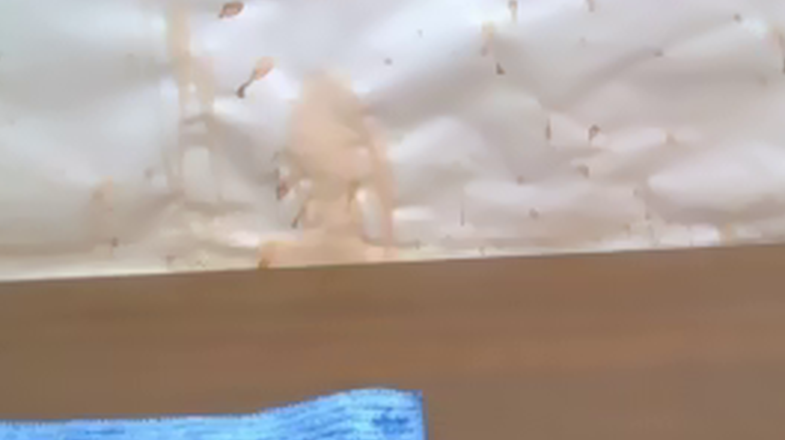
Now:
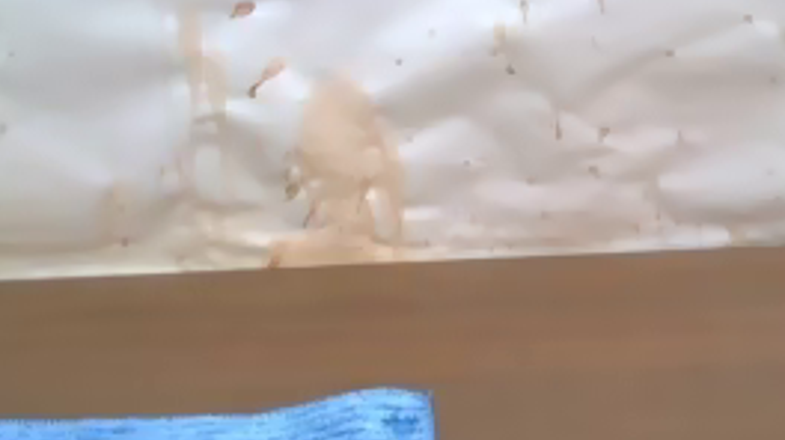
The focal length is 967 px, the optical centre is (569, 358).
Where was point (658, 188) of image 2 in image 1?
[648, 188]
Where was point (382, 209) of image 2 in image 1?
[372, 209]
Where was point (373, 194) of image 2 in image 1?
[362, 194]
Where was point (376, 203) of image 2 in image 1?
[365, 203]
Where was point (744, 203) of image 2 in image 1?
[734, 202]
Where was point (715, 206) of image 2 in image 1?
[705, 205]
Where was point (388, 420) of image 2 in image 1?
[378, 420]
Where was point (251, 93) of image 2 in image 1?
[239, 93]
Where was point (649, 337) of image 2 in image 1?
[640, 336]
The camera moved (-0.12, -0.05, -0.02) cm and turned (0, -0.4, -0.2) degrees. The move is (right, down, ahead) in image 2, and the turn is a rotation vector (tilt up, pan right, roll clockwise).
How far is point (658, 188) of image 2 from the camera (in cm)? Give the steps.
Same point in image 1: (648, 188)
Lens distortion: small
Corrected for the turn = (648, 188) rotated by (0, 0.4, 0.2) degrees = (655, 188)
Parallax in x = 655 - 658 = -3 px, too small to triangulate
Depth ~ 62.3 cm
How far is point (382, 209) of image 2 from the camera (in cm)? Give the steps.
Same point in image 1: (372, 209)
Lens distortion: small
Corrected for the turn = (372, 209) rotated by (0, 0.4, 0.2) degrees = (380, 209)
Parallax in x = 380 - 382 = -2 px, too small to triangulate
Depth ~ 62.6 cm
